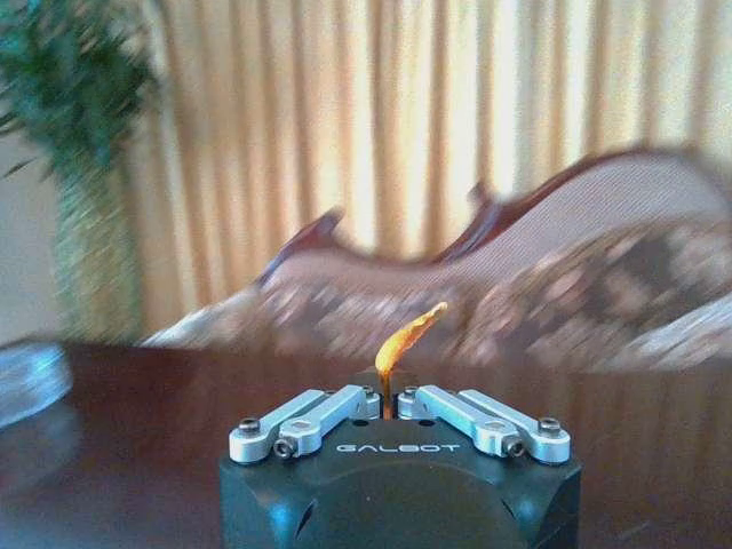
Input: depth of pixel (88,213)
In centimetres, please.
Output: 180.2 cm
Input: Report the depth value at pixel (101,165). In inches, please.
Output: 73.1 in
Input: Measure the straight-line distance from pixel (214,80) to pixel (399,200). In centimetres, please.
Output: 113.8 cm
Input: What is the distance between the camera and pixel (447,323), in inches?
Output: 56.9 in
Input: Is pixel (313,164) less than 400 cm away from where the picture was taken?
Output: Yep
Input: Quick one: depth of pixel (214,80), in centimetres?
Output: 228.3 cm
